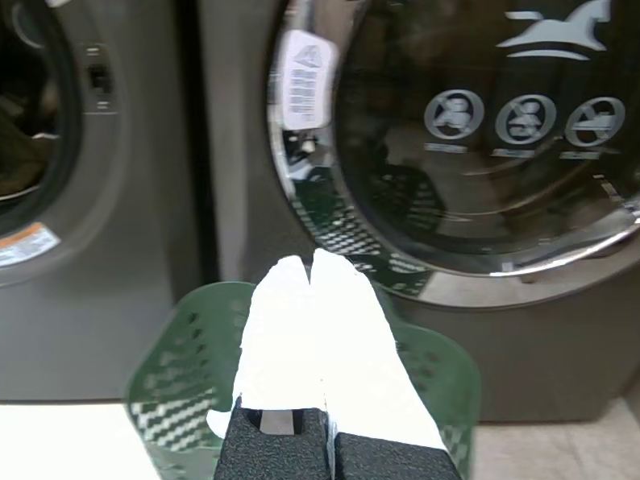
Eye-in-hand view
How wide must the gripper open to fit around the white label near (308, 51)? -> 5.2 centimeters
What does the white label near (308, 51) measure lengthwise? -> 9.4 centimeters
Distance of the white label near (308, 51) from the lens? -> 51.1 centimeters
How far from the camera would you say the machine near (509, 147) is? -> 56.8 centimeters
